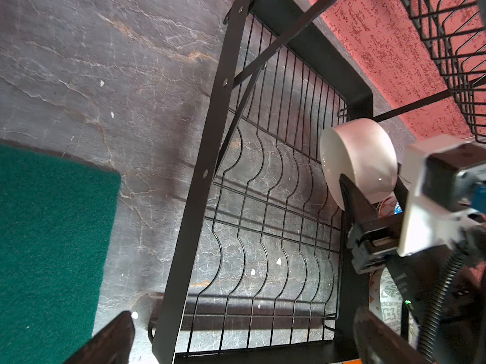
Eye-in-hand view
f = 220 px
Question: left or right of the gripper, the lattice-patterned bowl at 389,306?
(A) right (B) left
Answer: A

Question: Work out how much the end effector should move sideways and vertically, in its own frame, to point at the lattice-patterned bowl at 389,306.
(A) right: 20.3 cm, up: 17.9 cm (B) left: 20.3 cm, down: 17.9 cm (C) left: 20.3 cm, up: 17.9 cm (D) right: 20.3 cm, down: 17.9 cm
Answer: D

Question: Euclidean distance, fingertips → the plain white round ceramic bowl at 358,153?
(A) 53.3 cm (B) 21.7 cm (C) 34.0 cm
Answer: B

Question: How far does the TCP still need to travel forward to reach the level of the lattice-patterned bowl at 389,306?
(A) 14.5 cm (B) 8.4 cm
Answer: A

